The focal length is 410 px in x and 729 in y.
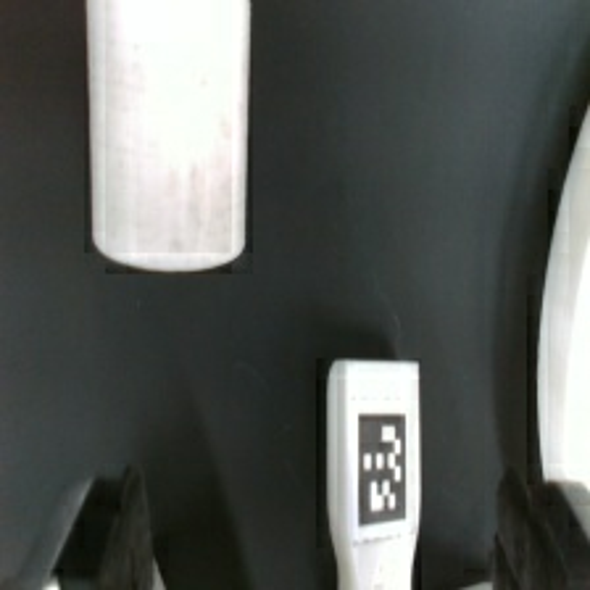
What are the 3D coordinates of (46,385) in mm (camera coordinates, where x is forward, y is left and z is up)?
(153, 93, -20)

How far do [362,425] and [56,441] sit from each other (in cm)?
11.3

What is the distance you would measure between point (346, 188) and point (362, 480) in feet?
0.183

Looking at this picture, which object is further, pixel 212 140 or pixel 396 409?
pixel 396 409

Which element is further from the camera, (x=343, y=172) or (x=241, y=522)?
(x=241, y=522)

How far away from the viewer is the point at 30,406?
6.05 inches

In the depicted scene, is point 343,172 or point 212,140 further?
point 343,172

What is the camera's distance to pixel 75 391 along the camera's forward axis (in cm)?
15.4

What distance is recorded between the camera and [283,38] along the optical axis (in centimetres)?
13.6

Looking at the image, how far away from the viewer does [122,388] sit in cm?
15.4

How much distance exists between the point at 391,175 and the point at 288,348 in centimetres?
5.1

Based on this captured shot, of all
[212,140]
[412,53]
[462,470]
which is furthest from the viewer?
[462,470]

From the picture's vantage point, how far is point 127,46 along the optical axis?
3.92 inches

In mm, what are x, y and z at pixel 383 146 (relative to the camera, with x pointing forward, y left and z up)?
(142, -29, 28)

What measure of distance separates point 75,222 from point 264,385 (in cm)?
7.3

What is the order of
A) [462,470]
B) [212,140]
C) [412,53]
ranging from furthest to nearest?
[462,470], [412,53], [212,140]

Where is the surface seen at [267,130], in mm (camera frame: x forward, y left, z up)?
(141, 11, 30)

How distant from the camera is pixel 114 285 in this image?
5.81 inches

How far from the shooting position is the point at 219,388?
155mm

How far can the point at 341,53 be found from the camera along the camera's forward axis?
0.137 metres

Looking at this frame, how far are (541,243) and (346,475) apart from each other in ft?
0.277

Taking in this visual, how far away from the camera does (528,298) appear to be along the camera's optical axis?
152 mm
